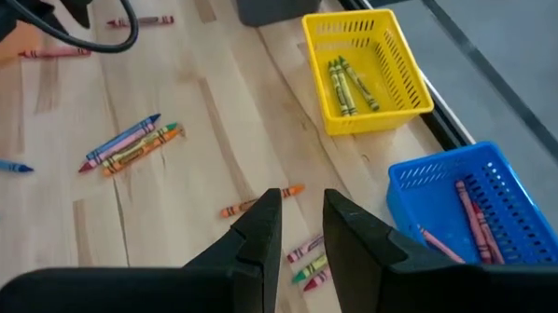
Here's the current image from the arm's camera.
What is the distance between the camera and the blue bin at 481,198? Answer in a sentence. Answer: The blue bin at 481,198 sits 308 millimeters from the camera.
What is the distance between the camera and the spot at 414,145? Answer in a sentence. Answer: The spot at 414,145 sits 351 millimeters from the camera.
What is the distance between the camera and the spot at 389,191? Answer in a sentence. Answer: The spot at 389,191 sits 300 millimeters from the camera.
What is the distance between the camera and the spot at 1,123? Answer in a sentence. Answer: The spot at 1,123 sits 353 millimeters from the camera.
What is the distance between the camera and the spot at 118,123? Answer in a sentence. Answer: The spot at 118,123 sits 357 millimeters from the camera.
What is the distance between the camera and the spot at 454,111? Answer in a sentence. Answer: The spot at 454,111 sits 1375 millimeters from the camera.
